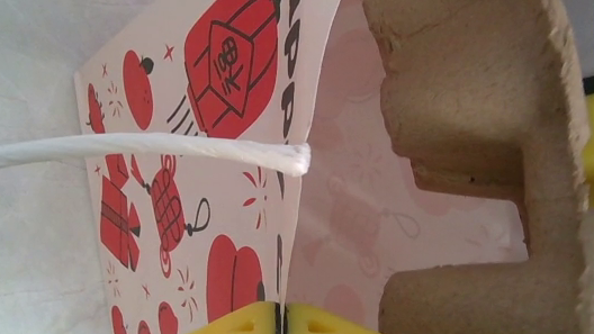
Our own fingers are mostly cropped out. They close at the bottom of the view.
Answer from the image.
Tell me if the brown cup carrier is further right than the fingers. yep
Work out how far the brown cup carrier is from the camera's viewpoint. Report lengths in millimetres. The distance from the camera to the brown cup carrier is 102 millimeters.
